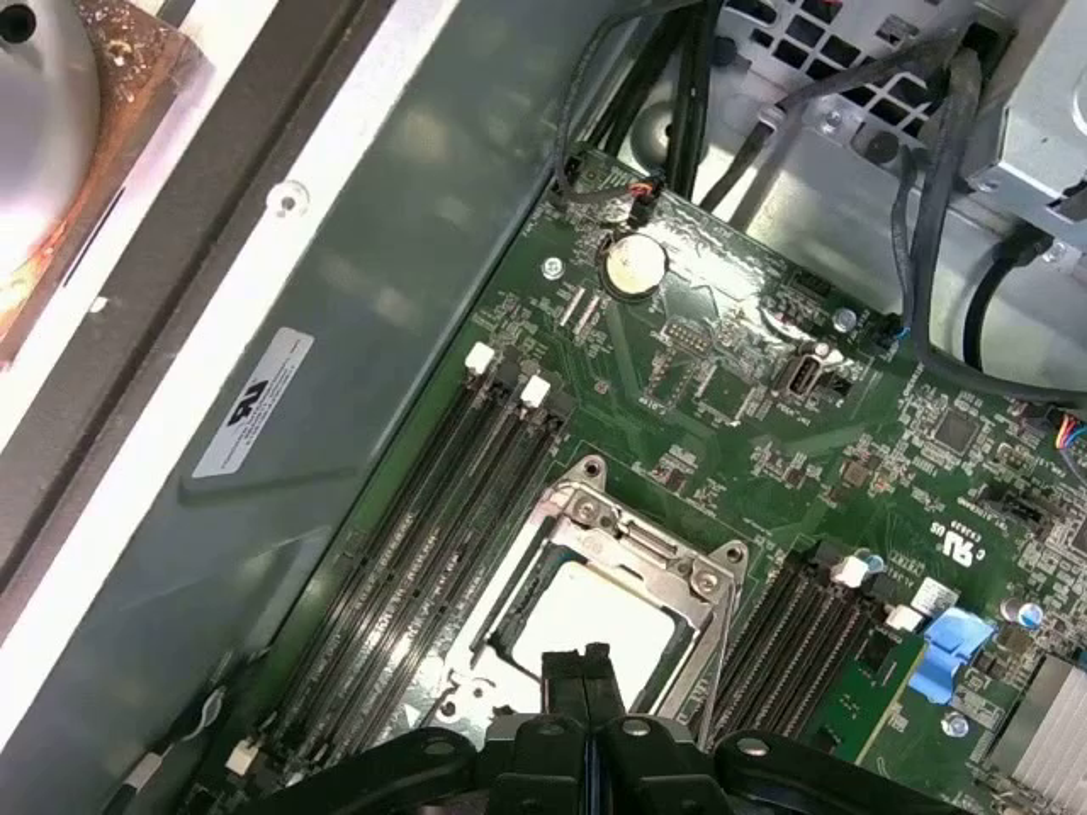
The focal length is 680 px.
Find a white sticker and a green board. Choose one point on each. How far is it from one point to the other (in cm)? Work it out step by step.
White sticker: at (252, 406), depth ≈ 11.9 cm
Green board: at (714, 399), depth ≈ 22.8 cm
Difference in the image plane ≈ 11.0 cm
Depth difference = 22.8 − 11.9 = 10.9 cm
Straight-line distance = √(difference in the image plane² + depth difference²) = √(11.0² + 10.9²) = 15.5 cm
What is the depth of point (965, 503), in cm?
22.6
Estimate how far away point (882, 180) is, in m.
0.244
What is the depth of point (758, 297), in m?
0.229
